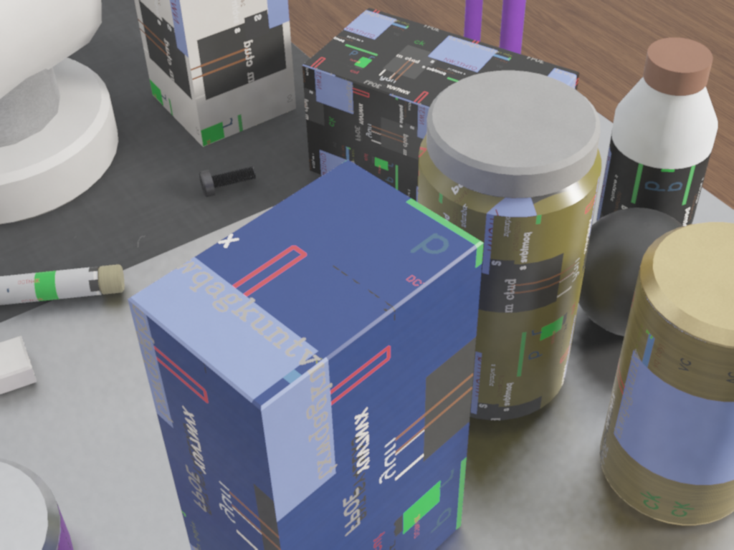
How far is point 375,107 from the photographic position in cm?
57.2

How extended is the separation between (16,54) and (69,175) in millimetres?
76

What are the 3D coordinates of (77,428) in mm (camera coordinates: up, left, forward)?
(-72, 137, 501)

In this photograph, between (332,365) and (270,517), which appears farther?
(270,517)

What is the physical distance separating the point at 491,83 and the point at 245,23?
23.1cm

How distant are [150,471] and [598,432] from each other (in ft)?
0.678

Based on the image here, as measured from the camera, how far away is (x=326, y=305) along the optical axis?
1.060 feet

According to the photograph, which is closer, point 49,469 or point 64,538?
point 64,538

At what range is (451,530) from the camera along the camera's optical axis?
17.86 inches

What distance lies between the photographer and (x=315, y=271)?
33.4cm

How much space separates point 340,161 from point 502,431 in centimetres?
19.8

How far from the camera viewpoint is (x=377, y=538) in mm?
400

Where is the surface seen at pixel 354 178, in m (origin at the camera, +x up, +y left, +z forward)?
(0.033, 0.004, 0.366)

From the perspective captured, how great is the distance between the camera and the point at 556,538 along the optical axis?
455 mm

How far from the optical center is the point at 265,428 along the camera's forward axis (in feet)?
0.991

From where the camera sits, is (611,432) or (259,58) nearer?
(611,432)

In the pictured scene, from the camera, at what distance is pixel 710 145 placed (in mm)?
520
